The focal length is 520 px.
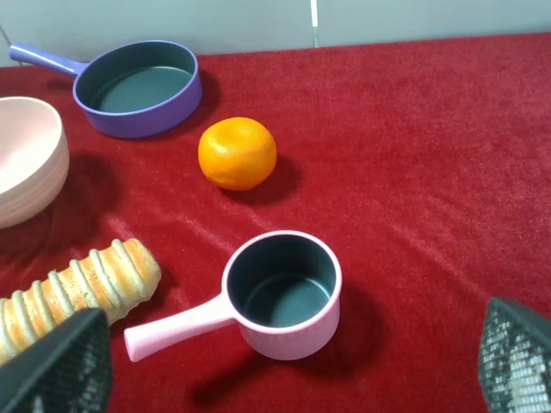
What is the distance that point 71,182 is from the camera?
1.777 ft

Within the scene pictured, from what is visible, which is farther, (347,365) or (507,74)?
(507,74)

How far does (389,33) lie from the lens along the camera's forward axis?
2.146ft

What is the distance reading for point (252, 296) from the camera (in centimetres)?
42.6

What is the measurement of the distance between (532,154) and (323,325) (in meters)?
0.28

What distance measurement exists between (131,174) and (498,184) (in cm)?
35.6

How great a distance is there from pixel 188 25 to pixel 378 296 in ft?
1.41

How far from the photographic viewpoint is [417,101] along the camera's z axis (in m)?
0.57

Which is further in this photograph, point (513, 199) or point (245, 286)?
point (513, 199)

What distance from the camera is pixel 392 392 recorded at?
0.37 metres

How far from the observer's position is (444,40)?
639 millimetres

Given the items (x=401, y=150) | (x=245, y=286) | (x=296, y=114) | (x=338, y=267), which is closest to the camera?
(x=338, y=267)

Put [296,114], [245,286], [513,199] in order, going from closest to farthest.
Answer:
[245,286], [513,199], [296,114]

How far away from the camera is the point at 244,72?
642 millimetres

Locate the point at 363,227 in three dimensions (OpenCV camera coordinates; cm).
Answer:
(7.7, 1.8, 46.5)

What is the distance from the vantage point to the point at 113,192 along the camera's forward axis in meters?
0.53

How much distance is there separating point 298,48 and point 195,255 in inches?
13.22

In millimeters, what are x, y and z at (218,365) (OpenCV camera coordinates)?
(-44, 119, 395)

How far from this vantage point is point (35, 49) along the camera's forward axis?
0.63 metres

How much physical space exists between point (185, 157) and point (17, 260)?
0.19 metres

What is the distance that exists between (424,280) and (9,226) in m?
0.37

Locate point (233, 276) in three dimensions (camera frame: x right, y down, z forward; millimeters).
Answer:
(-33, 52, 392)

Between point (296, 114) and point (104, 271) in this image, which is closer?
point (104, 271)
